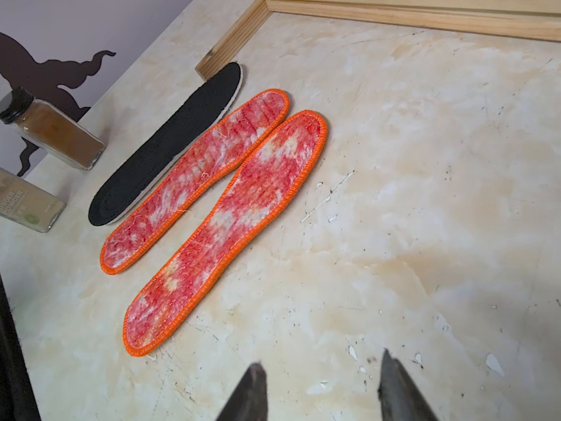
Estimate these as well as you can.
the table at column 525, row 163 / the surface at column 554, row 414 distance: 13.4 centimeters
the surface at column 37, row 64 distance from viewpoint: 57.8 centimeters
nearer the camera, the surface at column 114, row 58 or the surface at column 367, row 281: the surface at column 367, row 281
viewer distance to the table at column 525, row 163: 19.8 centimeters
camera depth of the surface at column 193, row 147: 37.0 centimeters
